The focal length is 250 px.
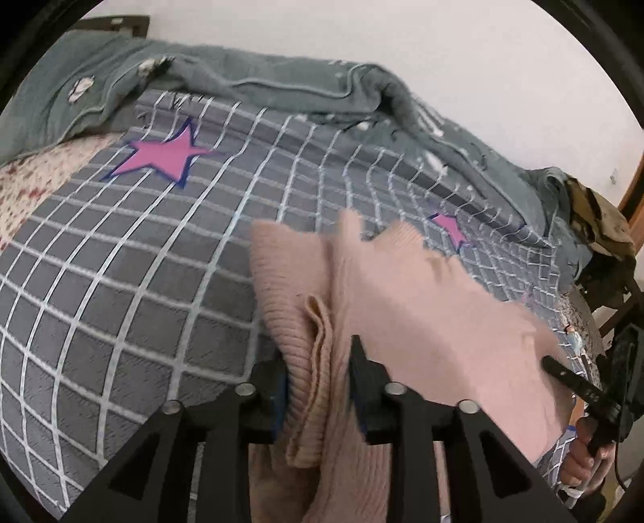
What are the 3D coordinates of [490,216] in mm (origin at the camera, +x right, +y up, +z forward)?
(371, 136, 429)

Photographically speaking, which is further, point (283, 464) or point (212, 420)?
point (283, 464)

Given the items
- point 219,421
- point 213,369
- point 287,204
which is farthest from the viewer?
point 287,204

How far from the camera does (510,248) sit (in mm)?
469

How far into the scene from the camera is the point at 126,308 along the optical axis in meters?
0.126

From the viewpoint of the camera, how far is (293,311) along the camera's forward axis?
0.122 meters

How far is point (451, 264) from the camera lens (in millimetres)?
284

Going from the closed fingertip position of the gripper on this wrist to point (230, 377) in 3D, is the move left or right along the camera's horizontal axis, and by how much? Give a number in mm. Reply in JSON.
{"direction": "left", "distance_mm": 51}

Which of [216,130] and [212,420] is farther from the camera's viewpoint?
[216,130]

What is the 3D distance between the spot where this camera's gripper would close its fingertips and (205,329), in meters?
0.072

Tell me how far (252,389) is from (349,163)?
0.392 metres

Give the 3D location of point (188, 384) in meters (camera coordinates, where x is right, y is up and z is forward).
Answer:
(-0.074, -0.060, 0.117)

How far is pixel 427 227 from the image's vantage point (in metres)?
0.355

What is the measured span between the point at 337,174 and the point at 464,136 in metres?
0.423

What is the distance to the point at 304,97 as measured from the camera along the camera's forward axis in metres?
0.345

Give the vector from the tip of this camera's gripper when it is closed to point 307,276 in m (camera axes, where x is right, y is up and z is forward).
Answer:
(-0.006, 0.036, 0.017)

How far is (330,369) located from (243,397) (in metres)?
0.044

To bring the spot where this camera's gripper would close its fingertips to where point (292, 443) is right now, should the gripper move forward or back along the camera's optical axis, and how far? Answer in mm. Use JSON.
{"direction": "back", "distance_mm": 40}

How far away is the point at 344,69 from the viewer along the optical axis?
1.234 ft

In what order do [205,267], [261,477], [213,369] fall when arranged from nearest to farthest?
[261,477]
[213,369]
[205,267]

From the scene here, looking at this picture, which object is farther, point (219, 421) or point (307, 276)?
point (307, 276)

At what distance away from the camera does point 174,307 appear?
5.59 inches

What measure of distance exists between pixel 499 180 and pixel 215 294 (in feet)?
2.100

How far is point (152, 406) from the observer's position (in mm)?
101

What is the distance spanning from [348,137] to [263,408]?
41.1 cm

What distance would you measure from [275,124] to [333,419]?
1.252 feet

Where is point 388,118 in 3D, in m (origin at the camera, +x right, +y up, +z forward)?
(0.135, 0.310, 0.392)
